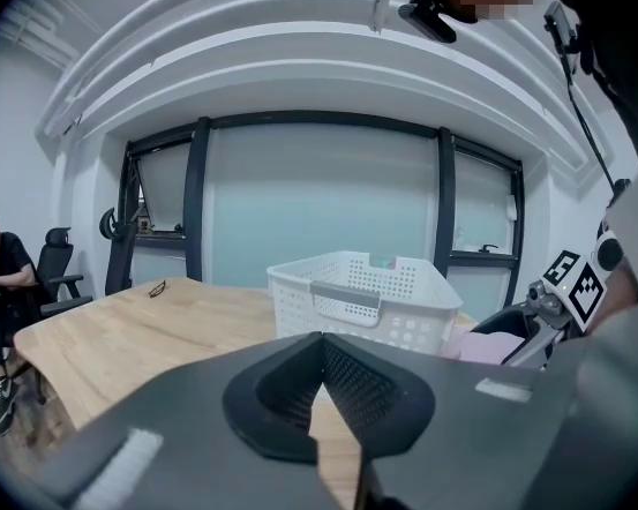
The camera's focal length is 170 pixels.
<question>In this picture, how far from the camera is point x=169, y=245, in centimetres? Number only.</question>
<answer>107.7</answer>
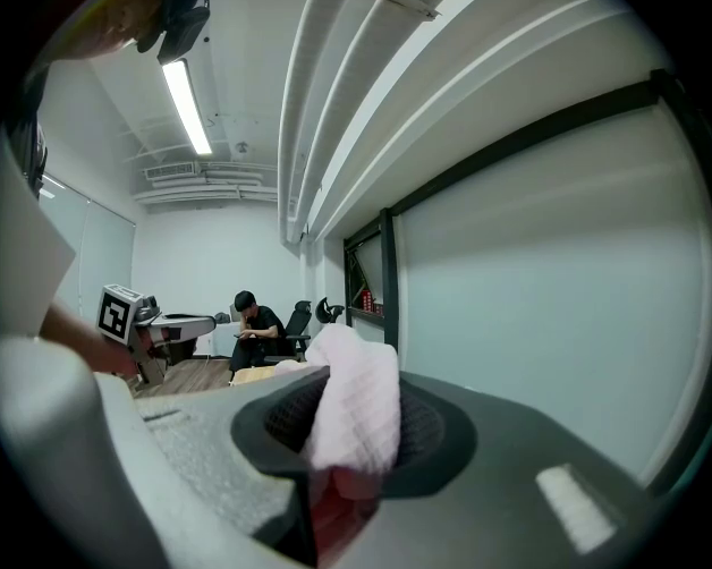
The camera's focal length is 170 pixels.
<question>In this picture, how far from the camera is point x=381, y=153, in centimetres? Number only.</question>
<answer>86.0</answer>
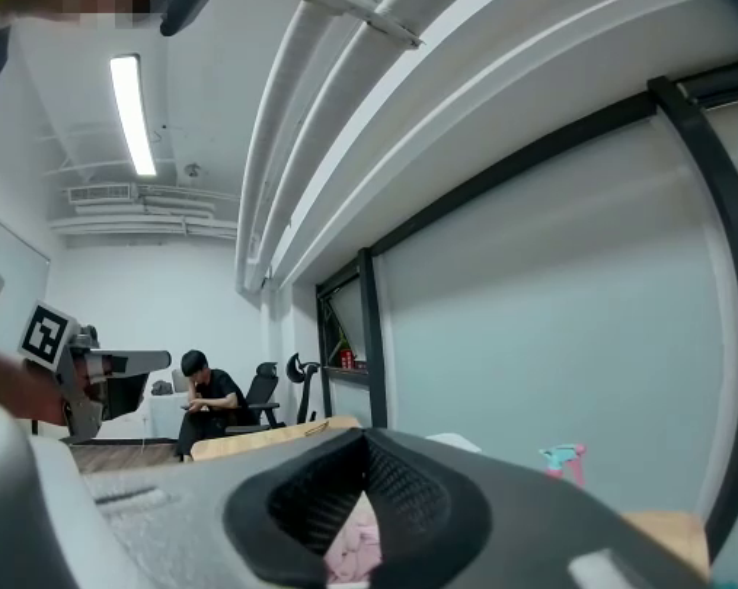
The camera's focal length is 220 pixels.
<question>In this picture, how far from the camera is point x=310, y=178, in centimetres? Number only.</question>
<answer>108.6</answer>
